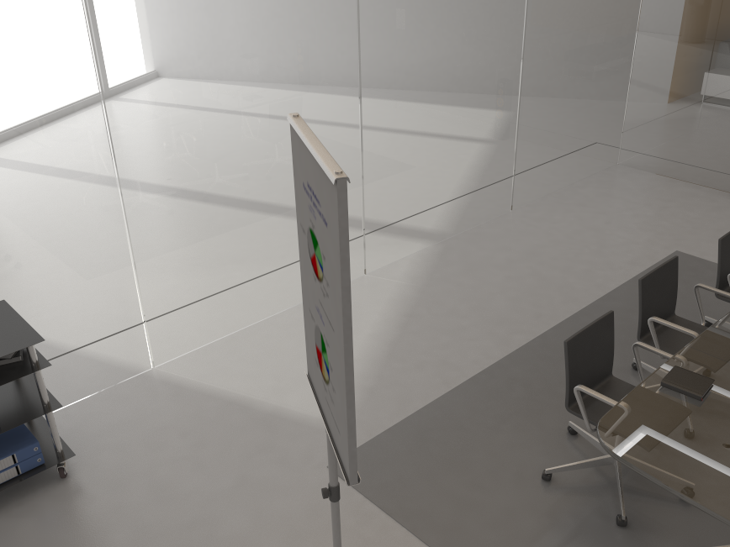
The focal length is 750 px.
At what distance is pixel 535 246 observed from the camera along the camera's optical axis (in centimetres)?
638

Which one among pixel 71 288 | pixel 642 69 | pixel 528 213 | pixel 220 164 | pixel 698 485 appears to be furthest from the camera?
pixel 642 69

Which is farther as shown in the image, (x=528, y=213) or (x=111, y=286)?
(x=528, y=213)

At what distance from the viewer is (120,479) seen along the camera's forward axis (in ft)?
13.0

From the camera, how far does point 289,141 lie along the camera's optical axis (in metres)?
5.03

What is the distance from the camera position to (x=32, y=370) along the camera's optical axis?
143 inches

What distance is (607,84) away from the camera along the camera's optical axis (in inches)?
296

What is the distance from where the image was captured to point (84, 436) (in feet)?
14.0

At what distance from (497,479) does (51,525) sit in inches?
89.0

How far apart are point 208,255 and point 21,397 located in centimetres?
148

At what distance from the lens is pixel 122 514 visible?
3727mm

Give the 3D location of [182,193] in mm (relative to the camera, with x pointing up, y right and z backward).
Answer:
(492, -1122, -4598)

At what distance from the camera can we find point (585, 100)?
7.33 metres

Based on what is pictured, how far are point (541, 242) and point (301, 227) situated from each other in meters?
4.22

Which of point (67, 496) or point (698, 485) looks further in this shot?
point (67, 496)

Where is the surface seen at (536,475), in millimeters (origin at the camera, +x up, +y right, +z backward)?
(-1060, 898, -3905)

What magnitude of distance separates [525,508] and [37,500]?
8.18ft

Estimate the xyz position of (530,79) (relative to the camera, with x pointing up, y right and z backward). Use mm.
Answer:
(1714, 1458, -6612)

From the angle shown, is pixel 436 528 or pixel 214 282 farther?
pixel 214 282

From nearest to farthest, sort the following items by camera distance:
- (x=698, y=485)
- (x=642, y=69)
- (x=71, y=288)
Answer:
(x=698, y=485) < (x=71, y=288) < (x=642, y=69)

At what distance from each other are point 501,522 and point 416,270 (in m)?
2.72

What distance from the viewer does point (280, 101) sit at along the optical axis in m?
4.87

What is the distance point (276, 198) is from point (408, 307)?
1.26m
